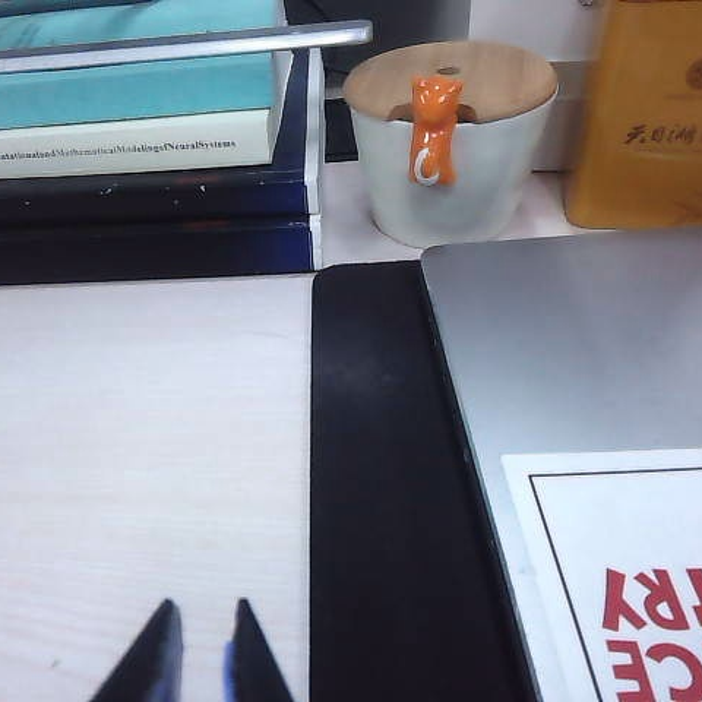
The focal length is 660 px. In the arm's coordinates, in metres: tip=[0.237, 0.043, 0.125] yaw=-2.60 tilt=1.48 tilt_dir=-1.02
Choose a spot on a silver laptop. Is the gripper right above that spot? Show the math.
Silver laptop: pixel (588, 342)
Going straight down, the gripper lands: below the image
Offset right in the image: about 0.120 m
Offset up in the image: about 0.158 m
Image right, in the arm's axes = (cos(yaw), sin(yaw)) = (cos(-2.60), sin(-2.60)) = (-0.857, -0.516)
Image up, in the arm's axes = (-sin(yaw), cos(yaw)) = (0.516, -0.857)
Move = offset right * image right + offset up * image up = 0.120 * (-0.857, -0.516) + 0.158 * (0.516, -0.857) = (-0.021, -0.197) m
Target = tip + move = (0.237, 0.043) + (-0.021, -0.197) = (0.216, -0.154) m
Length of the move = sqrt((-0.021)^2 + (-0.197)^2) = 0.198 m
Lined up (within 0.02 m)? 0.198 >= 0.02, so no
